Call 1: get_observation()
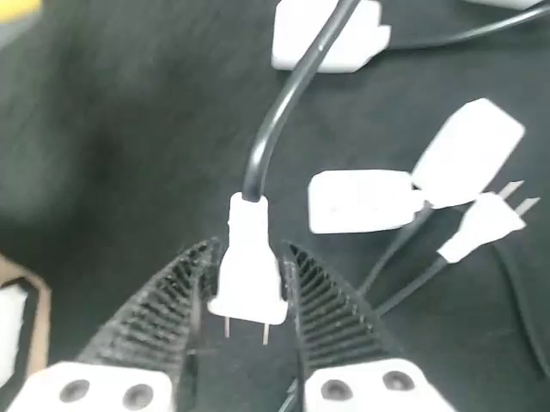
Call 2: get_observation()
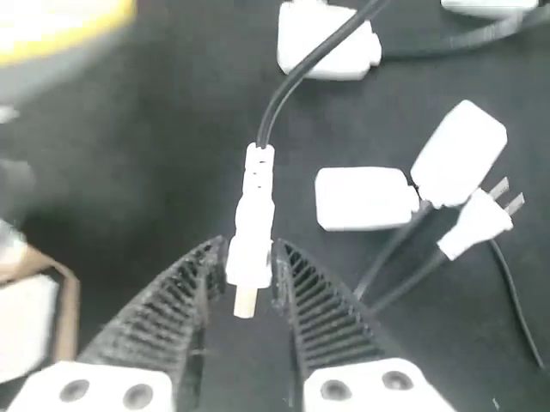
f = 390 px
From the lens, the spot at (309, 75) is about 226 millimeters away.
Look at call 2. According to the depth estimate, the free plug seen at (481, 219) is 214 millimeters from the camera.
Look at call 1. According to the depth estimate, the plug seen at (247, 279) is 120 millimeters from the camera.
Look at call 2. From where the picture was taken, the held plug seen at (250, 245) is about 126 millimeters away.
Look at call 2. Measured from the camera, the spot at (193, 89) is 230 millimeters away.
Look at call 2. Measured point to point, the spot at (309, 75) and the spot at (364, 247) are 107 millimeters apart.
